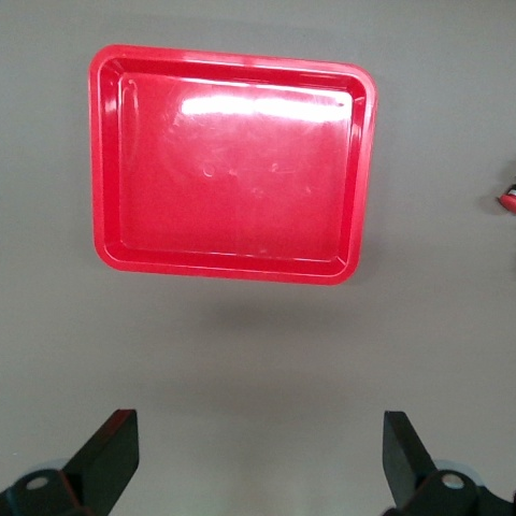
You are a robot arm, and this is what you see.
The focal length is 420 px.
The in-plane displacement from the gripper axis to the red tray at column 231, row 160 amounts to 6.1 cm to the left and 15.8 cm up.
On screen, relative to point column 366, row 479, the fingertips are higher.
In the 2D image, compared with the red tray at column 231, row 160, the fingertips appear lower.
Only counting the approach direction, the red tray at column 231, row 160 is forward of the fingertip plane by 37.2 cm.
